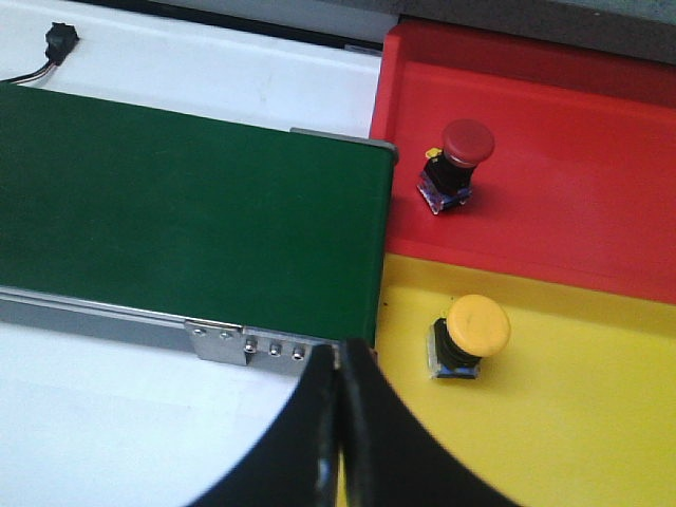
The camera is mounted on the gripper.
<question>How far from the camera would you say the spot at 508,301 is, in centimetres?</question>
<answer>39.1 cm</answer>
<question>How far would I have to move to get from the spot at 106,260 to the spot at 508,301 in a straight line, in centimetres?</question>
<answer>28.0 cm</answer>
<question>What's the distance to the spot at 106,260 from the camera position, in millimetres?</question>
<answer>314 mm</answer>
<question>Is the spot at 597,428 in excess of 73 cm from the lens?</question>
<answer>no</answer>
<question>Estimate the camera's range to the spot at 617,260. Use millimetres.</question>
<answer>420 mm</answer>
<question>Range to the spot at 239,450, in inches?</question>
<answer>13.1 in</answer>
